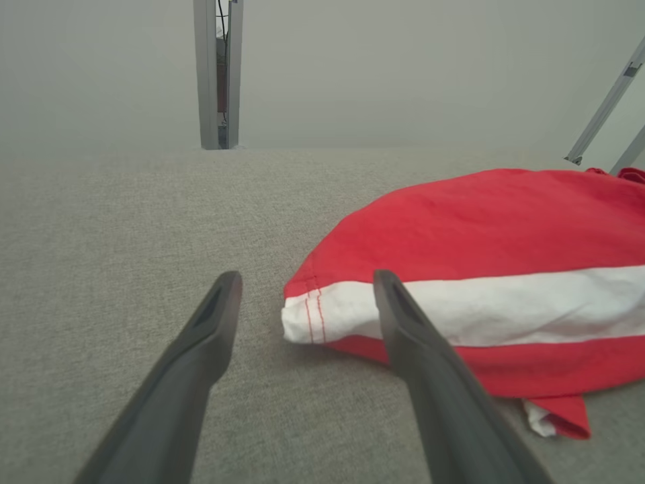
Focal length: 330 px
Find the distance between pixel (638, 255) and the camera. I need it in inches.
6.4 inches
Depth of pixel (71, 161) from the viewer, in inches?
11.0 inches
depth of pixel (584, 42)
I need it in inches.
29.4 inches
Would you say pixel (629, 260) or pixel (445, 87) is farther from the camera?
pixel (445, 87)
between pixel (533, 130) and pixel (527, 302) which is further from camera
pixel (533, 130)
